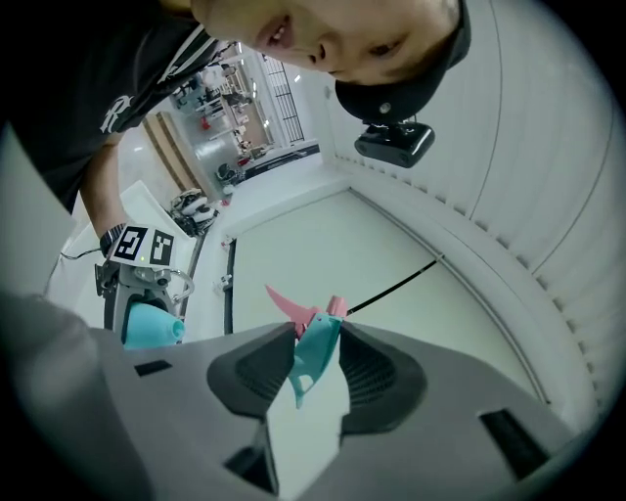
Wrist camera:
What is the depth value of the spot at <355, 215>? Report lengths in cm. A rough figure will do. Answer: 190 centimetres.
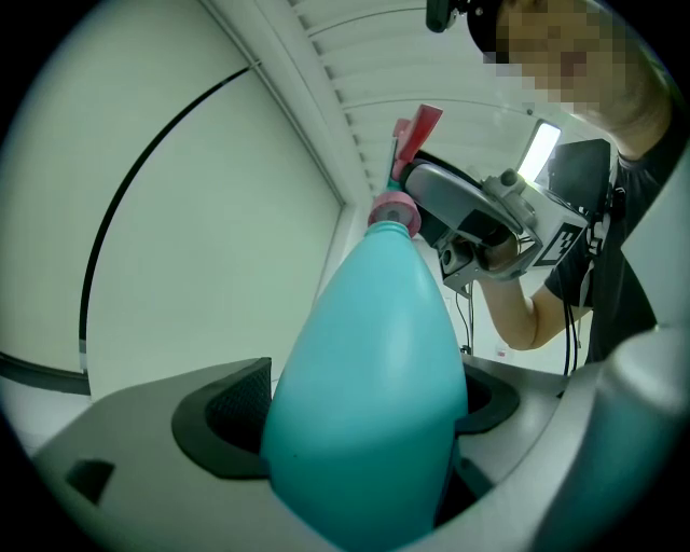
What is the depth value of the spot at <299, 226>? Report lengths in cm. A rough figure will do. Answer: 147 centimetres.
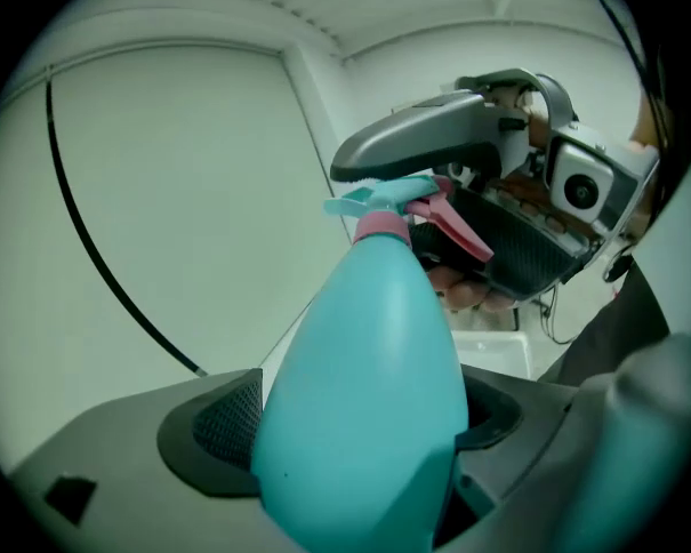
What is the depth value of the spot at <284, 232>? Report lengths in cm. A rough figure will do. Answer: 120 centimetres.
